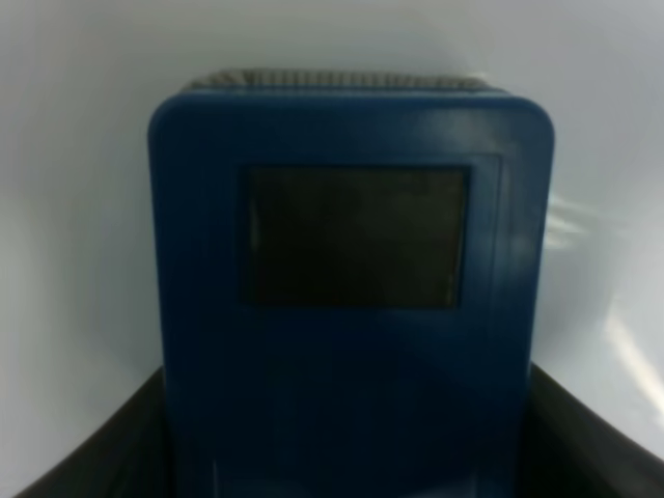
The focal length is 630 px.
**Question:** Which sits further from the lens, point (582, 105) or point (466, 391)?
Options: point (466, 391) | point (582, 105)
**Answer:** point (582, 105)

**Question:** Of the two, point (213, 243) and point (251, 35), which is closest to the camera?
Options: point (251, 35) | point (213, 243)
**Answer:** point (213, 243)

**Question:** depth from camera for point (316, 351)
Options: 6.3 inches | 11.5 inches | 3.5 inches | 1.9 inches
**Answer:** 3.5 inches

**Question:** What is the distance between the camera and point (162, 164)?
Options: 1.7 inches | 6.0 inches | 3.2 inches | 11.1 inches
**Answer:** 3.2 inches

**Question:** Estimate the distance between the camera and point (188, 315).
Options: 6.1 inches | 3.4 inches
**Answer:** 3.4 inches

**Question:** Estimate the real-world distance between point (213, 243) and point (162, 164).
**Answer:** 0.5 inches

